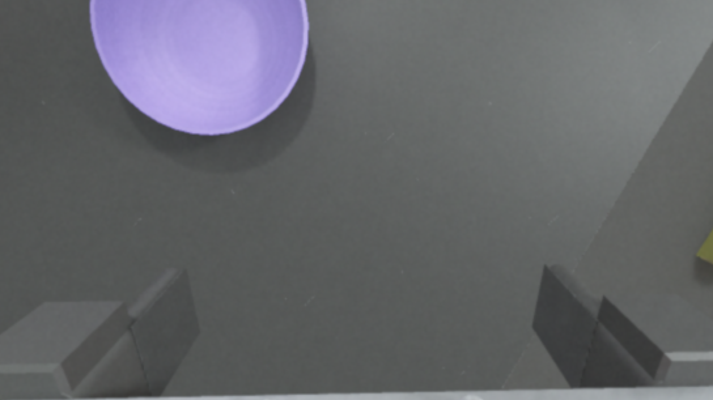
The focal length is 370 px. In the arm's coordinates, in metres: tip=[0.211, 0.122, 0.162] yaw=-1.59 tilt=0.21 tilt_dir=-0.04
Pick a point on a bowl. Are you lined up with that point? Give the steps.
Bowl: pixel (199, 18)
Where the gripper would land: (365, 198)
Error right in the image: about -0.141 m
Error up in the image: about 0.157 m
Image right, in the arm's axes = (cos(yaw), sin(yaw)) = (cos(-1.59), sin(-1.59)) = (-0.019, -1.000)
Image up, in the arm's axes = (-sin(yaw), cos(yaw)) = (1.000, -0.019)
Move = error right * image right + error up * image up = -0.141 * (-0.019, -1.000) + 0.157 * (1.000, -0.019) = (0.160, 0.138) m
Goal = tip + move = (0.211, 0.122) + (0.160, 0.138) = (0.371, 0.260) m
Length of the move = sqrt(0.160^2 + 0.138^2) = 0.211 m
Lined up (within 0.02 m)? 0.211 >= 0.02, so no
